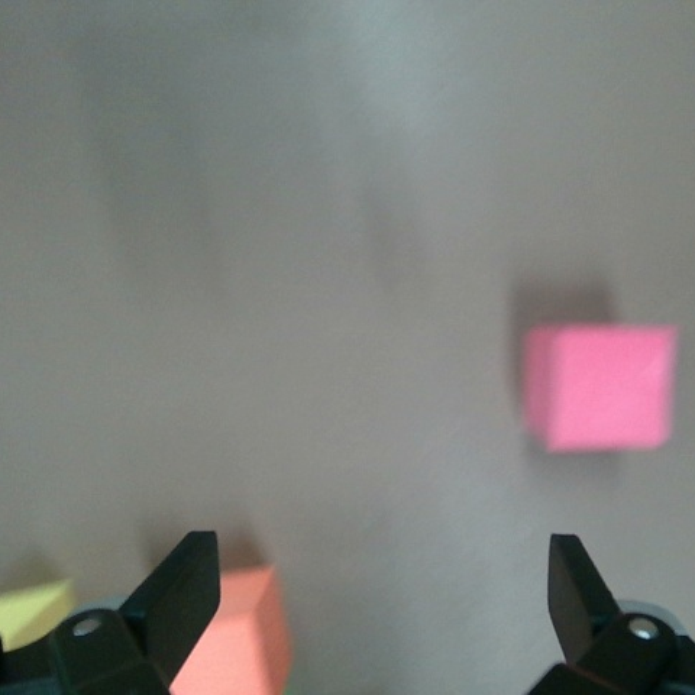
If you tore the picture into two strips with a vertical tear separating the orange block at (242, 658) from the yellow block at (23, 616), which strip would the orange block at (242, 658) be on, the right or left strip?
Right.
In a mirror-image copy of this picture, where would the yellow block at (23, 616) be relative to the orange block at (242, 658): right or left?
Right.
